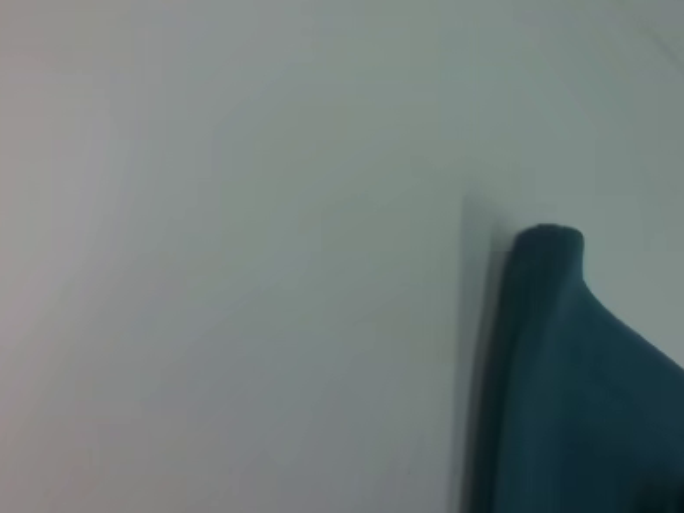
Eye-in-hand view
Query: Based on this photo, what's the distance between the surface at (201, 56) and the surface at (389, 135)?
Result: 5.4 centimeters
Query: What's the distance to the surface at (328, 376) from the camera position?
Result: 20.8 centimeters
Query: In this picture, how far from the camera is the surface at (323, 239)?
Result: 22.2 centimeters
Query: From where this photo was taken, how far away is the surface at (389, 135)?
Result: 25.2 centimeters
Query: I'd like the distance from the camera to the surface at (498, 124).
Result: 28.8 centimeters
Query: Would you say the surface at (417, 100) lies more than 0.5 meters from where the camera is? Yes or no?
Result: no
